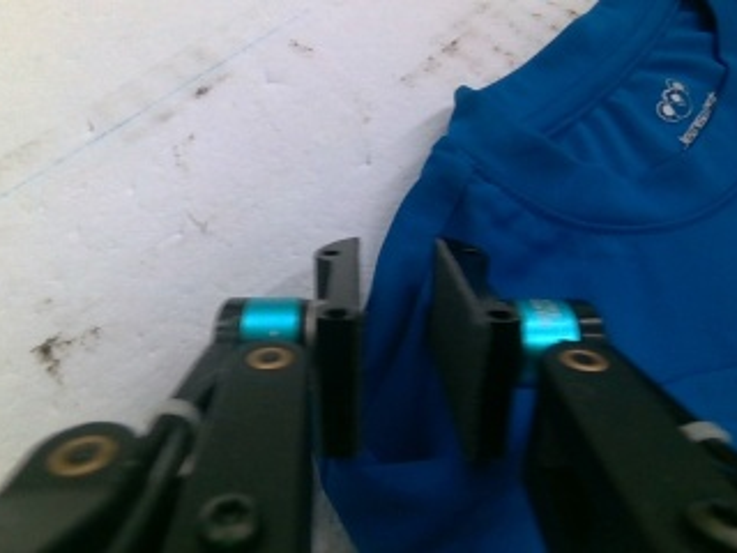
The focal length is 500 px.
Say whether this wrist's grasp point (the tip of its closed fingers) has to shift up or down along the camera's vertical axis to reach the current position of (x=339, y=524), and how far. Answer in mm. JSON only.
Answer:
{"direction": "down", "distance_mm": 41}

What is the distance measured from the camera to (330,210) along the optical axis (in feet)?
0.409

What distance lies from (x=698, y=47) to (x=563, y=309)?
0.137m

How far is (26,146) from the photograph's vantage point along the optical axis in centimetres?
12.0

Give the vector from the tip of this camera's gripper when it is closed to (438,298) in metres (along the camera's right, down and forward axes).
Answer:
(0.007, 0.002, -0.017)

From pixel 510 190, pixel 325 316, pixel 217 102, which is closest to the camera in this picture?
pixel 325 316

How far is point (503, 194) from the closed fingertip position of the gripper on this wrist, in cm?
3.0

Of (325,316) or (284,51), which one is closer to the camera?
(325,316)

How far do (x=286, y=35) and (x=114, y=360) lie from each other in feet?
0.340

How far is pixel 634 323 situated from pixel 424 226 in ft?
0.193

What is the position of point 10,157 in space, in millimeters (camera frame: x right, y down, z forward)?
(-88, -29, 118)

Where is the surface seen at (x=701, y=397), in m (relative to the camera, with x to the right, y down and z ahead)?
(0.071, 0.026, 0.109)

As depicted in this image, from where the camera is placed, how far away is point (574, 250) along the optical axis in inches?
4.91

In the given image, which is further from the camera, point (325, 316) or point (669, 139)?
point (669, 139)

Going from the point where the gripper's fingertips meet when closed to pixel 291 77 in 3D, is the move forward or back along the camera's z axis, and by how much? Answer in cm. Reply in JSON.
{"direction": "forward", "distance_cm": 2.9}

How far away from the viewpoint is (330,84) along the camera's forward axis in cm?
14.2

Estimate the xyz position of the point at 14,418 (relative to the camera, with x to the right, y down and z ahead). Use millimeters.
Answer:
(-70, 28, 96)

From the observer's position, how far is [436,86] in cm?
14.6

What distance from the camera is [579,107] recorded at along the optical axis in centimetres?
14.6

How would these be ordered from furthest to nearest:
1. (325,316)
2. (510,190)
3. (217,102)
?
(217,102)
(510,190)
(325,316)

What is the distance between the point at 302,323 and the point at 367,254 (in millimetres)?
43

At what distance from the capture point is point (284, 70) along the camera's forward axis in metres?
0.141

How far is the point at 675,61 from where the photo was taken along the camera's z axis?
0.161 metres

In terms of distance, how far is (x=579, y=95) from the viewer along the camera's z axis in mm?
147

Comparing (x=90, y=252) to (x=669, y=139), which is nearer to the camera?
(x=90, y=252)

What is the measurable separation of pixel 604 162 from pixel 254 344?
0.111 metres

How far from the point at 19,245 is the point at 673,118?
17.9 cm
